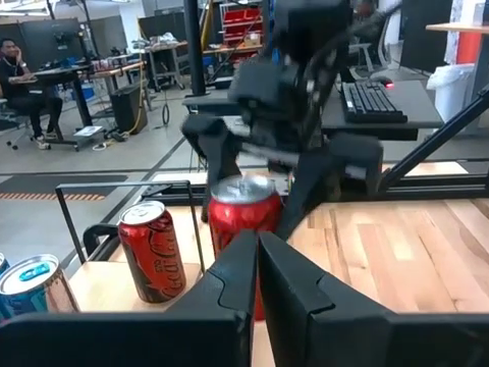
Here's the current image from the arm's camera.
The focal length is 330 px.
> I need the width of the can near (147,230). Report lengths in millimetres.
~61 millimeters
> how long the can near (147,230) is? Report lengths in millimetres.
~127 millimeters
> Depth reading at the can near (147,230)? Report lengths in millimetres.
~374 millimeters
